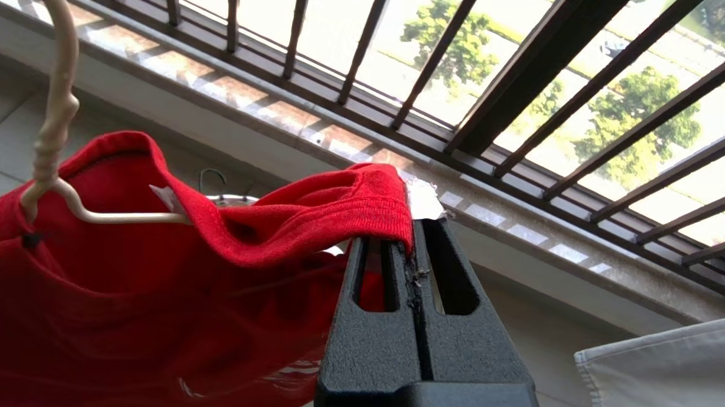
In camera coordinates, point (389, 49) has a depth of 79.2 cm.
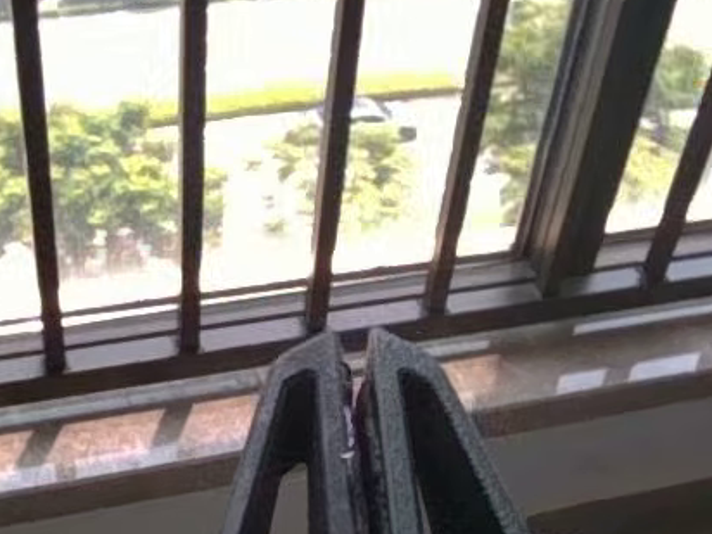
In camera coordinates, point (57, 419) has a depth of 104.2 cm.
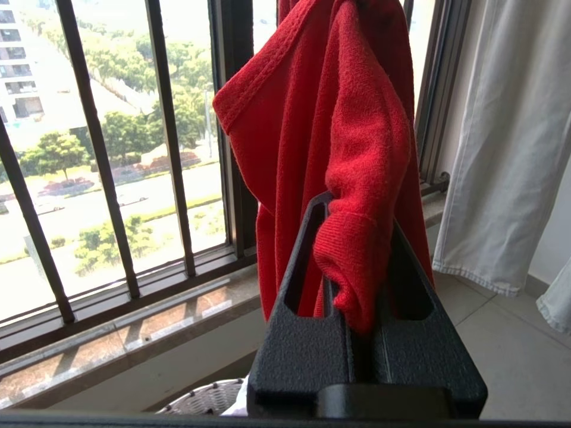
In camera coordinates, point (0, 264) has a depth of 75.2 cm.
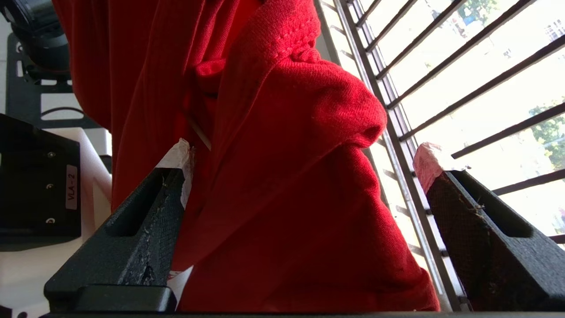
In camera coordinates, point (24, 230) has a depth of 26.4 cm.
